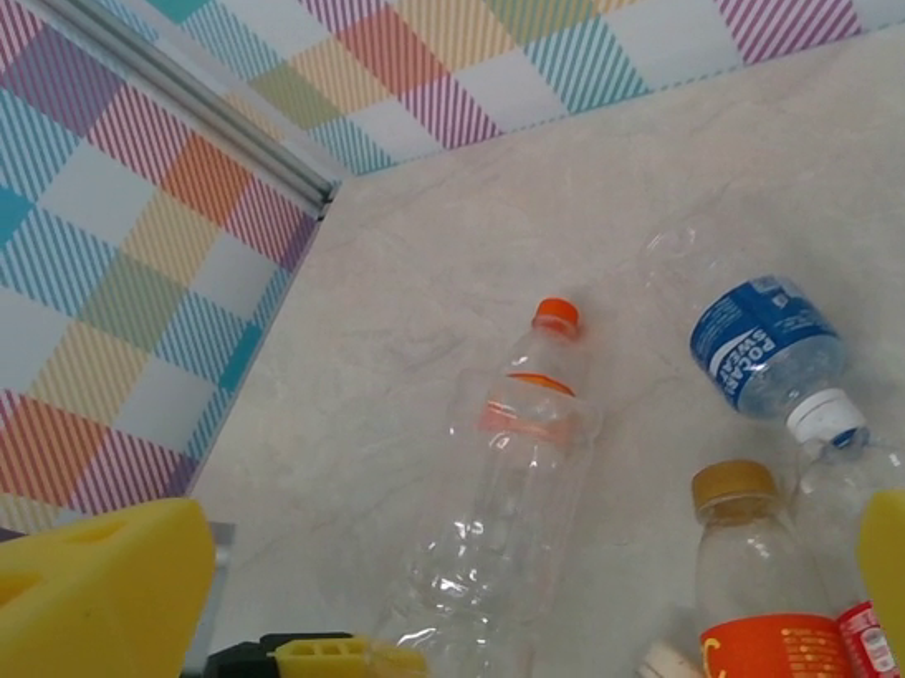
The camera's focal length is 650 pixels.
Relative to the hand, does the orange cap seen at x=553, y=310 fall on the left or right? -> Right.
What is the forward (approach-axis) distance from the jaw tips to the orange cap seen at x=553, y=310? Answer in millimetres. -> 338 mm.
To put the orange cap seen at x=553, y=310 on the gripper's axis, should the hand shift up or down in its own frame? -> Down.
